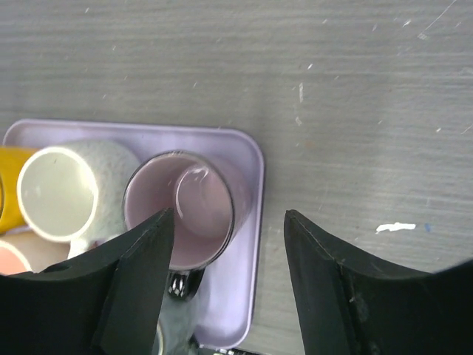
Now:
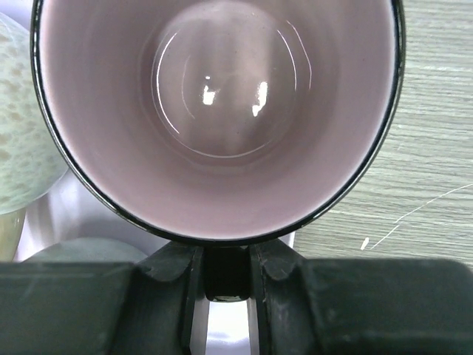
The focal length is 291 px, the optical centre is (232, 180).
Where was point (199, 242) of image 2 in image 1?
on the gripper
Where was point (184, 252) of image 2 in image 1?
on the gripper
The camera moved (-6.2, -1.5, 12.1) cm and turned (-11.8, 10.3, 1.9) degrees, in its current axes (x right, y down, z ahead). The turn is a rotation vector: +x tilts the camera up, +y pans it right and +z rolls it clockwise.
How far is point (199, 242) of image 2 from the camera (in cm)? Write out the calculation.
In image 1: it moves with the camera, so can't triangulate
Depth by eye ≈ 8.5 cm
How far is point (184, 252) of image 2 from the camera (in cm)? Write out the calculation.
In image 1: it moves with the camera, so can't triangulate
Depth by eye ≈ 8.9 cm
